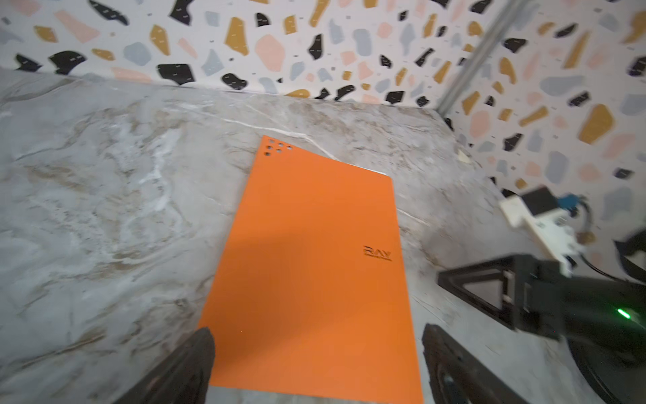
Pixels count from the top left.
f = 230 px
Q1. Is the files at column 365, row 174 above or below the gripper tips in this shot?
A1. above

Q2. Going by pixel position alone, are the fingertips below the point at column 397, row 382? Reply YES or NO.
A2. NO

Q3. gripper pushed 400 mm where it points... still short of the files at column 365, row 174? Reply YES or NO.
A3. NO

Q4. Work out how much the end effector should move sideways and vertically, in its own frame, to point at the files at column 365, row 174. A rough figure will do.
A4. 87 mm right / 36 mm down

